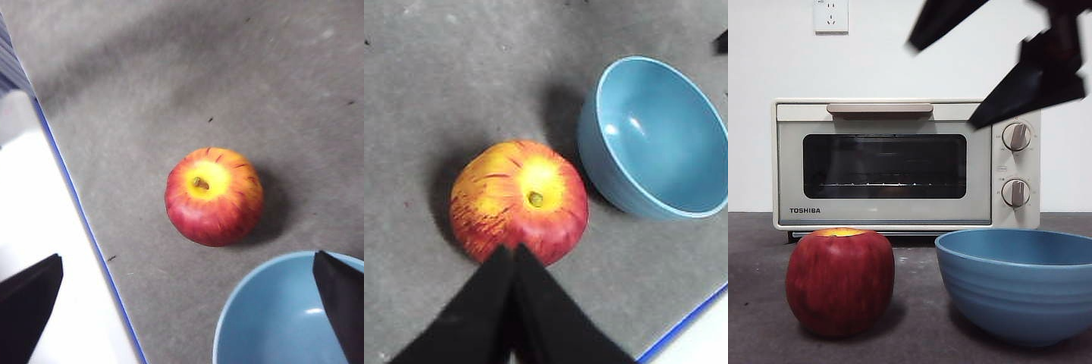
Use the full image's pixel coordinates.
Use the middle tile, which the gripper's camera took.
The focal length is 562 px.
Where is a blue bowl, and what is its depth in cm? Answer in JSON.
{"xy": [659, 137], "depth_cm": 44.8}
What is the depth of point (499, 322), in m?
0.097
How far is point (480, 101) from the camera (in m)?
0.396
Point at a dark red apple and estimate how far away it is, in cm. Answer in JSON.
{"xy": [519, 200], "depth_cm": 30.2}
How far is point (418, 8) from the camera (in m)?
0.407
